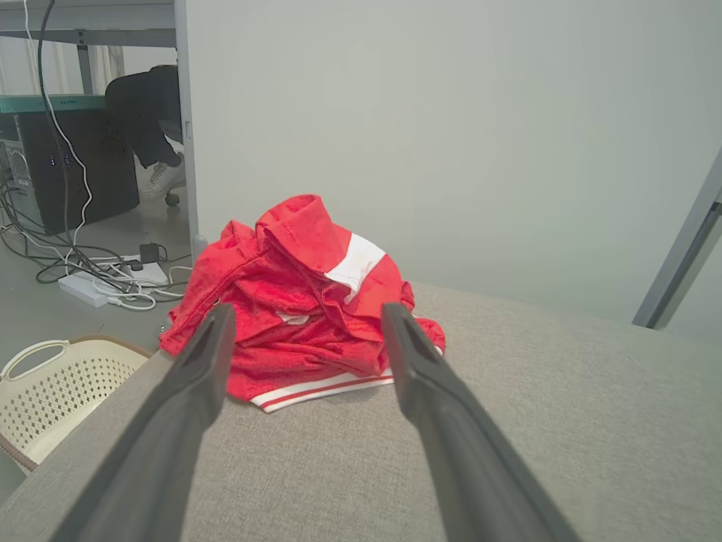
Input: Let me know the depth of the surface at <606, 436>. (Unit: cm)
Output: The camera is 28.5 cm from the surface at <606, 436>.
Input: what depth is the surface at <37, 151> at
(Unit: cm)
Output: Around 116.2 cm.
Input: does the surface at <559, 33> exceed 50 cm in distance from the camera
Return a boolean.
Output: True
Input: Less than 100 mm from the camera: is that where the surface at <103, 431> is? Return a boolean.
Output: False
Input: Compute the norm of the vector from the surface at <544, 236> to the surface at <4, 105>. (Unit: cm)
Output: Around 156.3 cm, point to point.
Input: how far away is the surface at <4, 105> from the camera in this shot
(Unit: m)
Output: Close to 1.021 m.
